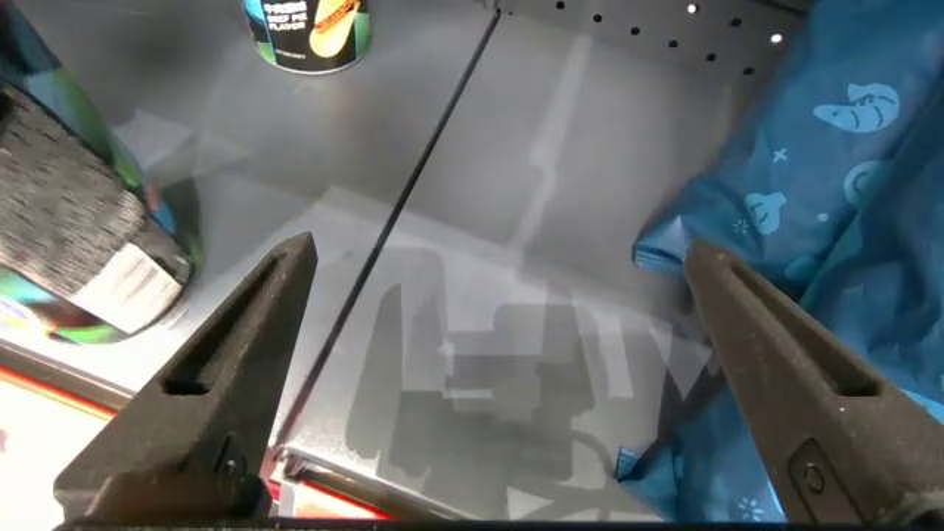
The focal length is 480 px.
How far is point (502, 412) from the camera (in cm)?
19.8
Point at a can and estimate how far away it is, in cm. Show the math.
Position in the image: (310, 31)
Endpoints: (252, 36), (369, 36)
Apparent span = 369 - 252 = 117 px
Real span ≈ 6.4 cm
Depth = focal length × real span / apparent span = 480 × 6.4 / 117 = 26.3 cm
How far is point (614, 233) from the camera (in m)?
0.248
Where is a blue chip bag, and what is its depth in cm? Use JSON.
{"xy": [772, 204], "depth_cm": 19.5}
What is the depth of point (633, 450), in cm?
19.6
